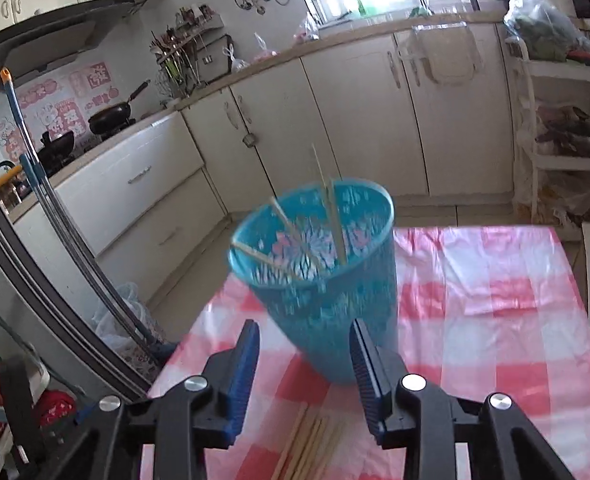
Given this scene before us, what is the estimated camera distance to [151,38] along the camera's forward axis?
1.52 m

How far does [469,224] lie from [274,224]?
3.335 ft

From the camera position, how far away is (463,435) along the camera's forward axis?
58 millimetres

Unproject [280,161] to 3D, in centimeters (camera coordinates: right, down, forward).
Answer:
(-7.0, -36.4, 133.4)

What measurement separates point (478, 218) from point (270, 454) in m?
1.13

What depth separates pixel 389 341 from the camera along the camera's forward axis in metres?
0.24

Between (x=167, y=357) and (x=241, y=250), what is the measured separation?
640mm

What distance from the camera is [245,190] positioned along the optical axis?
5.036ft

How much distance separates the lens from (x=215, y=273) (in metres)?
1.37

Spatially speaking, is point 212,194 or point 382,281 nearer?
point 382,281

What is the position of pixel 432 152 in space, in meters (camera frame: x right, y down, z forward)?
(0.523, -0.341, 1.003)

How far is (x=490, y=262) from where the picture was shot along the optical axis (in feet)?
1.01

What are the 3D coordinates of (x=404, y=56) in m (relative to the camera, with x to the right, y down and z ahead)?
(0.366, -0.636, 0.812)

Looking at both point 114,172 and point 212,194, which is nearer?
point 114,172

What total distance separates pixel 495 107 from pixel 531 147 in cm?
23.8

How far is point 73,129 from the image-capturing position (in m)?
1.29

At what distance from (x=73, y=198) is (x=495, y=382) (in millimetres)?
1287

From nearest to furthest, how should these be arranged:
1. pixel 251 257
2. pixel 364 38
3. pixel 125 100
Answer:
pixel 251 257
pixel 364 38
pixel 125 100

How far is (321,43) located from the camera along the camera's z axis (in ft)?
3.02

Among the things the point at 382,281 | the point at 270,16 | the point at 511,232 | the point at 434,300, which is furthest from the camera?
the point at 270,16

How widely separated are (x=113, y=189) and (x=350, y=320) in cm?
120.4

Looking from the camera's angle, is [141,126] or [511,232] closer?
[511,232]

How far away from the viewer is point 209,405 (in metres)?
0.07
